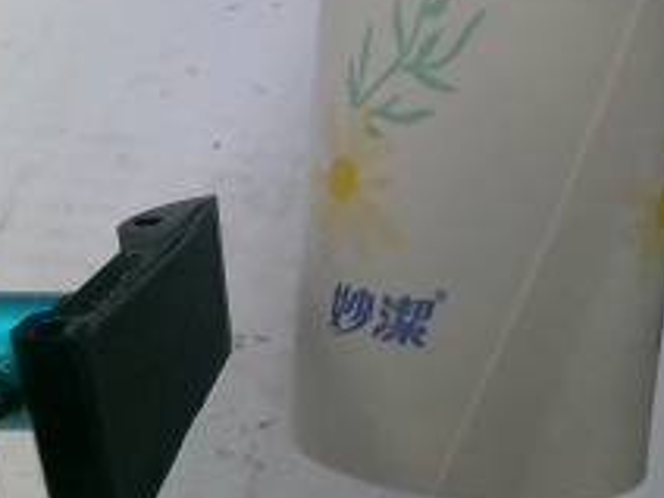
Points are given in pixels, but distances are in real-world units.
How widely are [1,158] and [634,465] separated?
0.846 ft

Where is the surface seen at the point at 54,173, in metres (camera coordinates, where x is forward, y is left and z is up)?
(0.270, 0.103, 0.029)

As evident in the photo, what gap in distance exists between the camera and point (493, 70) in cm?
8.3

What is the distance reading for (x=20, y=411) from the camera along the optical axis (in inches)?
3.03

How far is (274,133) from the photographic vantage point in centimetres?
26.8

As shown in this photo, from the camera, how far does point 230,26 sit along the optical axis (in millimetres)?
306

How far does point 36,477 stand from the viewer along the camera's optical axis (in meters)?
0.208

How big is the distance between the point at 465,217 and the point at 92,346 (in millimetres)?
45

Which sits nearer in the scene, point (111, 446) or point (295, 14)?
point (111, 446)

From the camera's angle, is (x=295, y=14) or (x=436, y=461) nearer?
(x=436, y=461)

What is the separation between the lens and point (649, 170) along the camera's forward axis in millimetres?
87

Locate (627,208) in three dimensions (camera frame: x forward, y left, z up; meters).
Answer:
(0.086, -0.039, 0.005)

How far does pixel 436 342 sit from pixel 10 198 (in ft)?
0.730

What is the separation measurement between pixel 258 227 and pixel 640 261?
0.561 ft

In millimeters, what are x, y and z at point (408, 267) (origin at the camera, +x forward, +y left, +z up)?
(89, -10, -2)

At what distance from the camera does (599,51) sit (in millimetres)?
82

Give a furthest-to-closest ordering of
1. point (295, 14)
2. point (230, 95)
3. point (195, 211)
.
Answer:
point (295, 14), point (230, 95), point (195, 211)

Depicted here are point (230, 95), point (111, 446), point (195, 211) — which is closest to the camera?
point (111, 446)

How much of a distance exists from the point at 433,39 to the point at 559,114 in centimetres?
1.9

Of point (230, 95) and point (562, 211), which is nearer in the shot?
point (562, 211)

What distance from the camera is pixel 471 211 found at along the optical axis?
8.6 cm

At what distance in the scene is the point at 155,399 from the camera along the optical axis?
3.40 inches
